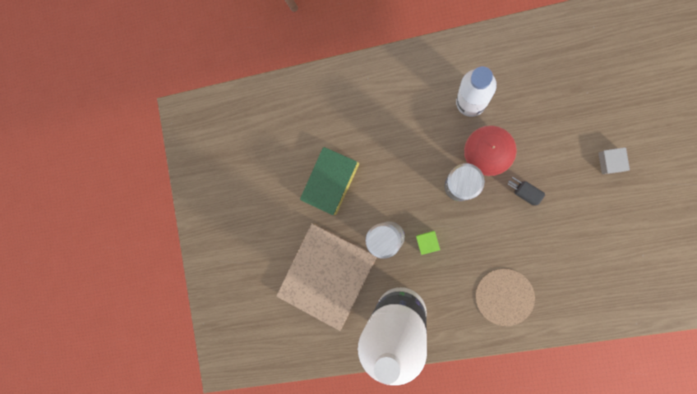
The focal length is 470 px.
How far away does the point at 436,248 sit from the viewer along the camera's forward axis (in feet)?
2.624

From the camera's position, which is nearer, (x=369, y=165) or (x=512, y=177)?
(x=512, y=177)

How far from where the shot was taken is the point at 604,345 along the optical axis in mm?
1580

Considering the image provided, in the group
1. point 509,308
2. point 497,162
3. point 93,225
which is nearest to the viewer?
point 497,162

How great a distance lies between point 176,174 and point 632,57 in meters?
0.837

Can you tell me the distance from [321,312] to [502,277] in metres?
0.319

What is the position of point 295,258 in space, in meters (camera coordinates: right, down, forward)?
(-0.095, 0.110, 0.849)

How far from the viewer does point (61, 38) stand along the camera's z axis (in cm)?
194.8

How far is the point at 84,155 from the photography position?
1.915 m

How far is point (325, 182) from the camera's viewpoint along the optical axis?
2.749ft

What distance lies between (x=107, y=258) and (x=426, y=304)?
1.522 meters

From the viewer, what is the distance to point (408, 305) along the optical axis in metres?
0.697

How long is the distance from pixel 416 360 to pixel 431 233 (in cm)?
26.8

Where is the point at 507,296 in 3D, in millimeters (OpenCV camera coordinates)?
(270, 170, 806)

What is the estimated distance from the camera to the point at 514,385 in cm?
162.2

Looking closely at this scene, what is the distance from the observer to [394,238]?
0.710 meters

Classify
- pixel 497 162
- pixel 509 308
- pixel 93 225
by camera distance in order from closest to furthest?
1. pixel 497 162
2. pixel 509 308
3. pixel 93 225

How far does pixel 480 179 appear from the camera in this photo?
693 millimetres

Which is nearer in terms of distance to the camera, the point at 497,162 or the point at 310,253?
the point at 497,162

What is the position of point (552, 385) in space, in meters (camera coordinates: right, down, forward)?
(0.691, 0.638, 1.603)

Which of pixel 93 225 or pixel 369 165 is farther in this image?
pixel 93 225

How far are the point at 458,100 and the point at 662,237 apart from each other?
401 mm

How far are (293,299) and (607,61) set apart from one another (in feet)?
2.215
